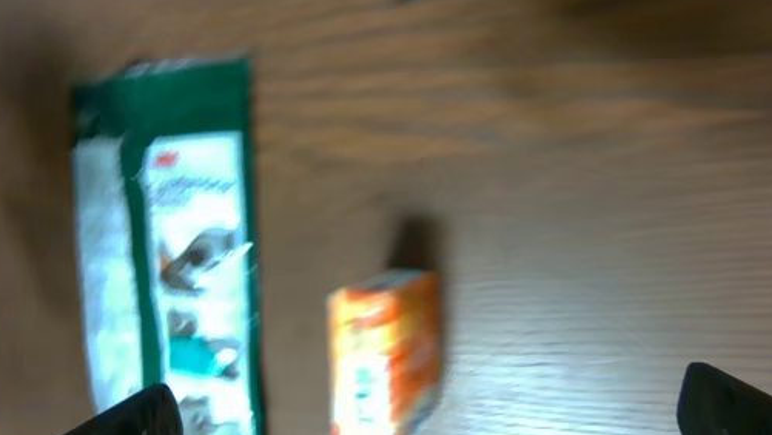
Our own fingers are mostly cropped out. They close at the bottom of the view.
[request] In order to align with the orange box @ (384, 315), should the arm translate left or right?
[A] right
[B] left
[reply] [B] left
[request] please estimate depth for the orange box
[A] 19.6 cm
[B] 33.1 cm
[reply] [A] 19.6 cm
